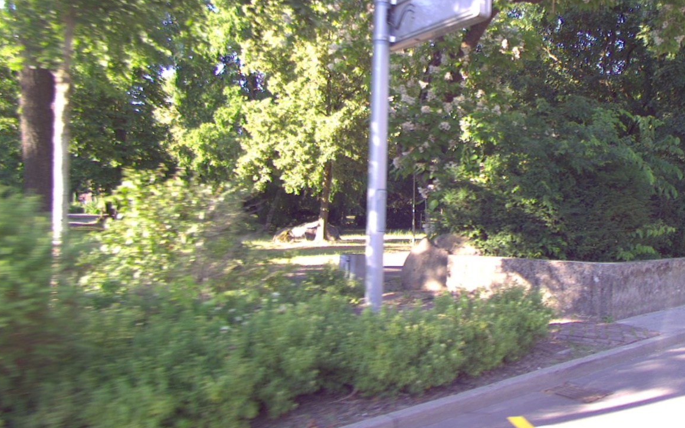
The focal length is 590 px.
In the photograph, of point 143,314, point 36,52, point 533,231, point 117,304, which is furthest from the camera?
point 533,231

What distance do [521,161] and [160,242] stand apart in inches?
258

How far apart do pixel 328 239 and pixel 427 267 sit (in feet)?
50.5

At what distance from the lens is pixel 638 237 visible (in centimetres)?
1005

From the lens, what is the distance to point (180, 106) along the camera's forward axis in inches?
1389

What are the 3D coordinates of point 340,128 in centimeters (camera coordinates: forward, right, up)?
(2196, -2, 304)

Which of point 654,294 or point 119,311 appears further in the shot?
point 654,294

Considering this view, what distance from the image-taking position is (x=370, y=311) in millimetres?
7846

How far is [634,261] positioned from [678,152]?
7.78 metres

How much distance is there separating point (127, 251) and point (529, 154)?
6.65 metres

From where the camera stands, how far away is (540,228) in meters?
9.62

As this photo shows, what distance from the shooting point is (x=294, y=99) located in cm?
2494

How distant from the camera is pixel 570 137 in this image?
9530 mm

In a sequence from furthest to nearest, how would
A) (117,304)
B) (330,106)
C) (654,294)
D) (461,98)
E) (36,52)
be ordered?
(330,106)
(461,98)
(654,294)
(36,52)
(117,304)

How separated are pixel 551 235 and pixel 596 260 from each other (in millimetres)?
1493

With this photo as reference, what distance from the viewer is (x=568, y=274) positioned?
8205mm

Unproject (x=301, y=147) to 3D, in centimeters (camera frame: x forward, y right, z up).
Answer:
(2185, -145, 233)

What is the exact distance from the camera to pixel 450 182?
33.7ft

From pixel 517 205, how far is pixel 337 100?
16.7 metres

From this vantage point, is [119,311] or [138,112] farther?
[138,112]

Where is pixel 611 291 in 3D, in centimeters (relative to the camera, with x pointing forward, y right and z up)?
(795, 384, -107)

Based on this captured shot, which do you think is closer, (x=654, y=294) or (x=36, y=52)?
(x=36, y=52)

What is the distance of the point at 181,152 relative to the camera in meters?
33.5
